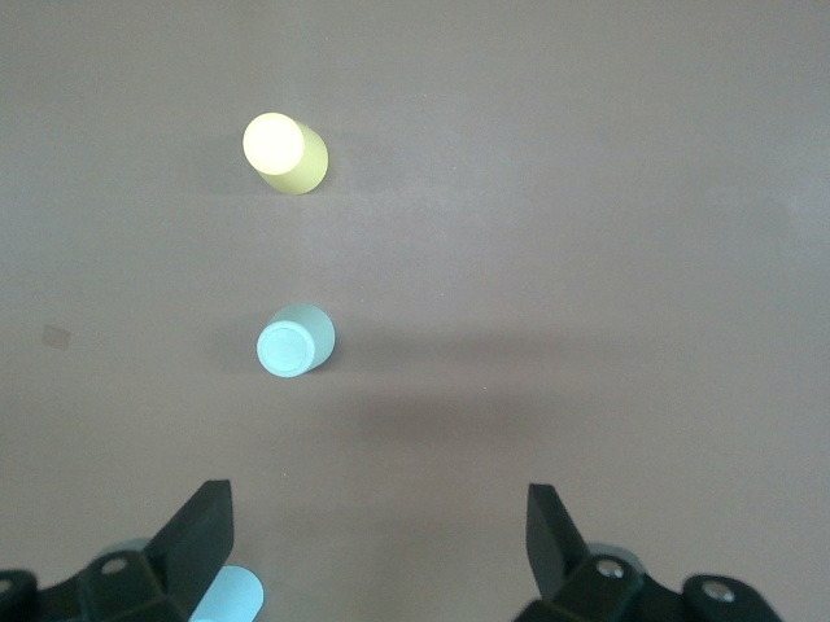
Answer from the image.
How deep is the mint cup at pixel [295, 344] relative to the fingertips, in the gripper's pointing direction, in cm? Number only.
32.4
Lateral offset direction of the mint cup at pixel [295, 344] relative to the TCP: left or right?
left
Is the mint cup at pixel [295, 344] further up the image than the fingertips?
yes
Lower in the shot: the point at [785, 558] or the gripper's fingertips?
the point at [785, 558]
